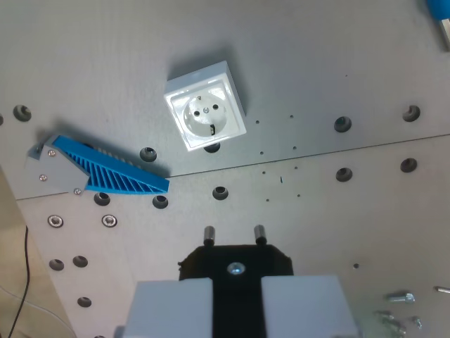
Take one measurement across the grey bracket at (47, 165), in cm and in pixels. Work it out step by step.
True size ≈ 5.8 cm
Edge pixels: (32, 147), (70, 191)
Size in the image = √((70 − 32)² + (191 − 147)²) = 58 px
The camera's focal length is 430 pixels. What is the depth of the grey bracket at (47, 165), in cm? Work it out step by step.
Distance = focal length × true size / size in the image = 430 × 5.8 / 58 = 43.0 cm
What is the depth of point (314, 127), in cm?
45.5
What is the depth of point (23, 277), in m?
1.54
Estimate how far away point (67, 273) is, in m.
0.54
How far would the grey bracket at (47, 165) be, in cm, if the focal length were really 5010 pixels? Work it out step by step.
Distance = focal length × true size / size in the image = 5010 × 5.8 / 58 = 501.0 cm
